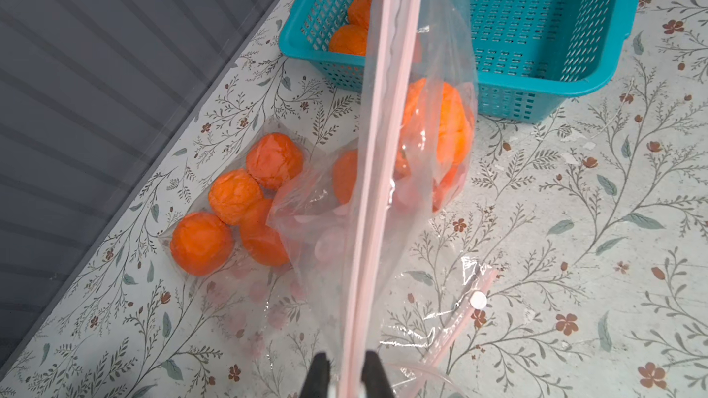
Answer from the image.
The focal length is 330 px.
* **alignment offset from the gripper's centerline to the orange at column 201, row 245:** 17 cm left, then 15 cm down.
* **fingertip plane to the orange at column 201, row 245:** 25 cm.
